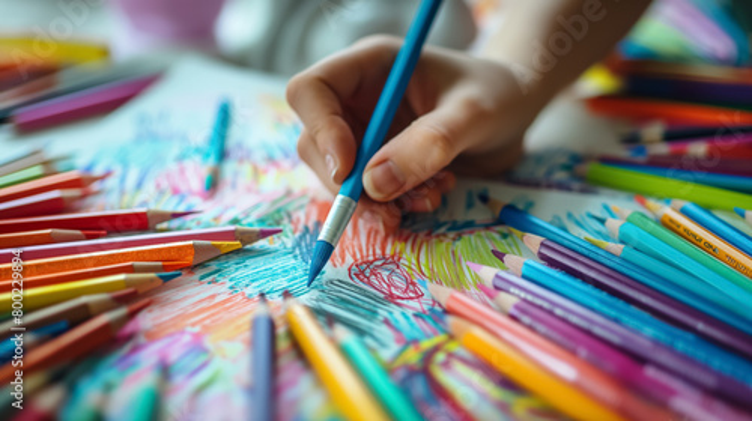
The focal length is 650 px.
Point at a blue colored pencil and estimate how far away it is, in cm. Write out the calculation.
Position in the image: (217, 145)
Endpoints: (208, 190), (226, 99)
Span in the image = sqrt((226 - 208)**2 + (190 - 99)**2) = 93 px
True span ~ 3.6 cm
Depth = focal length * true span / span in the image = 650 * 3.6 / 93 = 25.2 cm
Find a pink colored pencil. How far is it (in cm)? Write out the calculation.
Position in the image: (78, 104)
Endpoints: (14, 124), (158, 77)
Span in the image = sqrt((158 - 14)**2 + (124 - 77)**2) = 151 px
True span ~ 6.5 cm
Depth = focal length * true span / span in the image = 650 * 6.5 / 151 = 28.0 cm
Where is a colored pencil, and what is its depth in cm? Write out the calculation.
Position in the image: (674, 277)
Endpoints: (585, 238), (751, 314)
Span in the image = sqrt((751 - 585)**2 + (314 - 238)**2) = 183 px
True span ~ 4.7 cm
Depth = focal length * true span / span in the image = 650 * 4.7 / 183 = 16.7 cm
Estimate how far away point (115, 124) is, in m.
0.273
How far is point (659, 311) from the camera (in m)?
0.158
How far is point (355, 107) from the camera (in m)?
0.235
